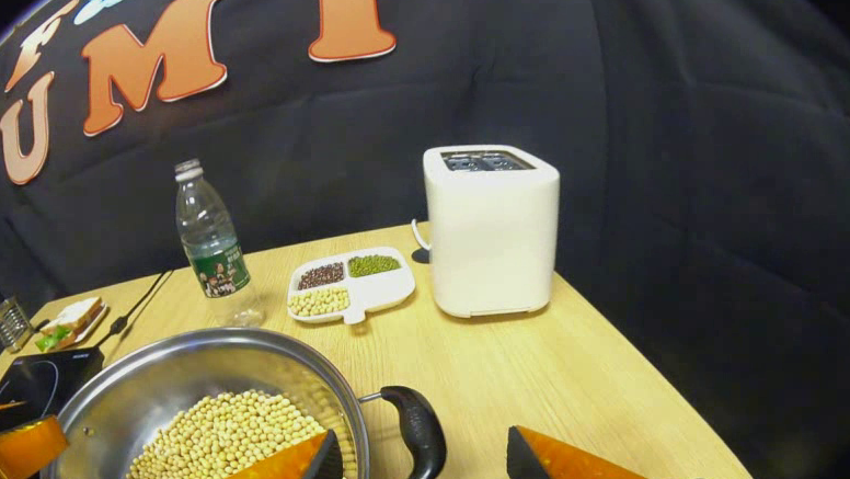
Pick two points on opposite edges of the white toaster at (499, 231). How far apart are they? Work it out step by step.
Real size ≈ 11.2 cm
Edges: (429, 231), (555, 231)
Apparent size = 555 - 429 = 126 px
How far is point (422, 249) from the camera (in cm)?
52.1
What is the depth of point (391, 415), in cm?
25.7
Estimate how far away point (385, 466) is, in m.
0.21
